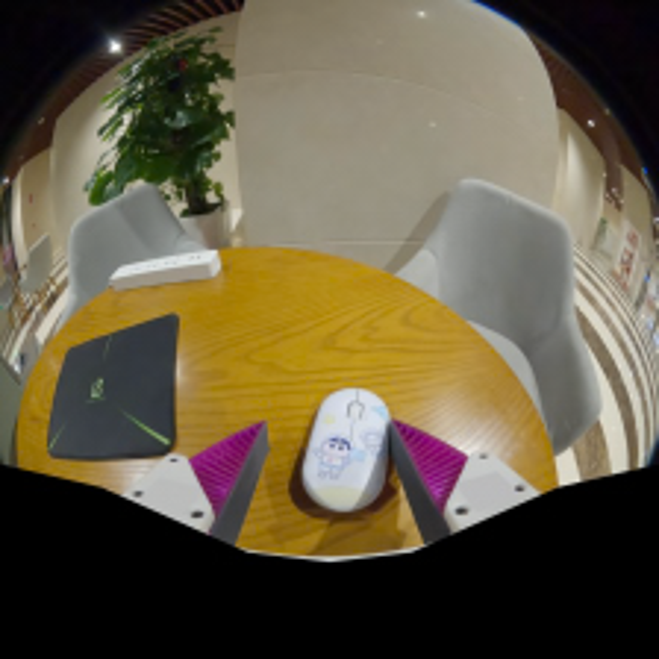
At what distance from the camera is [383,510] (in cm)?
15.2

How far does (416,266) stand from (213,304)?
0.566 meters

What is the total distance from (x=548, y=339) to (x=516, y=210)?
437mm

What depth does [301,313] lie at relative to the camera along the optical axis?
31.0cm

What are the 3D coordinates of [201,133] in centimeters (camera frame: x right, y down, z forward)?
(-60.4, -91.5, 81.8)

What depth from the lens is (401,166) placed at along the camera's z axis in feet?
2.323

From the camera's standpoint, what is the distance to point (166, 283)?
0.364 meters

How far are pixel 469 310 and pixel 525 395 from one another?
0.660 m

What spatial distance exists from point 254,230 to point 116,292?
1.778 ft

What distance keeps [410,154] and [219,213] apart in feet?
4.416

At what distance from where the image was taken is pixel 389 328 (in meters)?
0.294

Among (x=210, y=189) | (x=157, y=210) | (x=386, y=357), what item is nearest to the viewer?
(x=386, y=357)

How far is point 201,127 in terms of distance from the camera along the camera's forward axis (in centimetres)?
81.9

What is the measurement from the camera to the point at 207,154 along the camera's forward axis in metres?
0.882

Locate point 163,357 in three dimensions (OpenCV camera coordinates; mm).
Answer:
(-191, 33, 249)

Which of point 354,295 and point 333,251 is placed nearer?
point 354,295

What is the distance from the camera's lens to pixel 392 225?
86.1 centimetres

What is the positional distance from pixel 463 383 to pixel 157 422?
1.005ft

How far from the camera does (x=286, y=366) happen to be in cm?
25.2

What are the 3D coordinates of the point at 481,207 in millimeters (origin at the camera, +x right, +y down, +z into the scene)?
(489, -393, 659)

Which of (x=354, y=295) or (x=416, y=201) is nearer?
(x=354, y=295)

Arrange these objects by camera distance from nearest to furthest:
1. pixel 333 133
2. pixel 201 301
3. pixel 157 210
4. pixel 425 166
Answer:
pixel 201 301, pixel 333 133, pixel 425 166, pixel 157 210

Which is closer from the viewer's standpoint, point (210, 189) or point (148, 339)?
point (148, 339)
